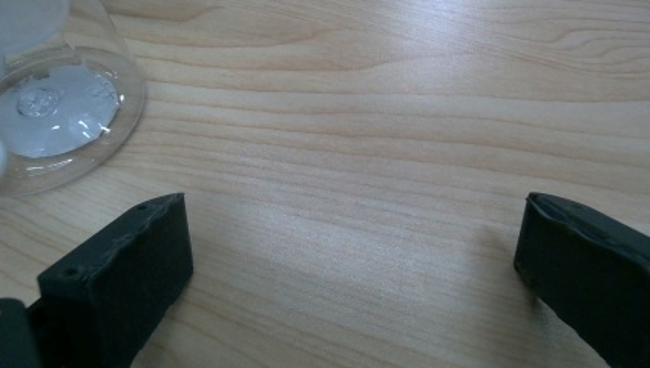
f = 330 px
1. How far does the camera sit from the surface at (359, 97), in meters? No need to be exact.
0.12 m
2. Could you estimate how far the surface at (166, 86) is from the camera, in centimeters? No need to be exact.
13 cm
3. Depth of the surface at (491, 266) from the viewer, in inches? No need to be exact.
4 in
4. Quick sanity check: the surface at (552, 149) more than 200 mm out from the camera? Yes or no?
No
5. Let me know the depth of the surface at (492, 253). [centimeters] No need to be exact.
10 cm
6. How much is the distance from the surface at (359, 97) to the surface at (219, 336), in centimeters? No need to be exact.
9 cm
